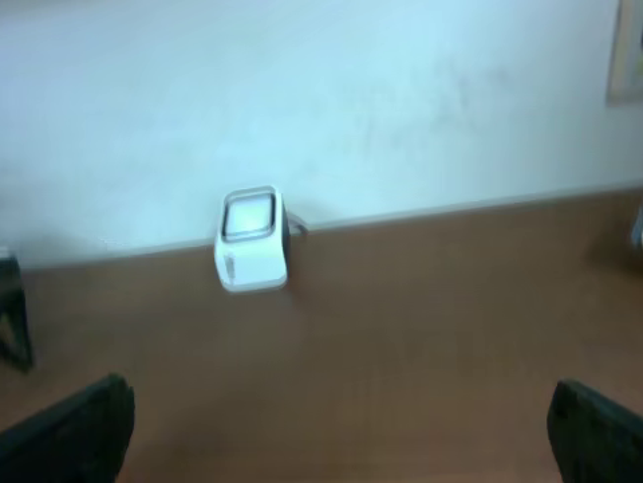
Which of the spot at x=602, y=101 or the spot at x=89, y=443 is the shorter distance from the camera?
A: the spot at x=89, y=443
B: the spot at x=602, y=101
A
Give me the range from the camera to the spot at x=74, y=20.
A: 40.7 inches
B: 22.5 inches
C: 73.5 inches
B
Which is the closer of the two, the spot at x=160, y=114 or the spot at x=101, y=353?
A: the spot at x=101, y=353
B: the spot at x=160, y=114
A
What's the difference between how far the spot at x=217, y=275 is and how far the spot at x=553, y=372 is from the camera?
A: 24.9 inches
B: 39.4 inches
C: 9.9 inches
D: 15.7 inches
C
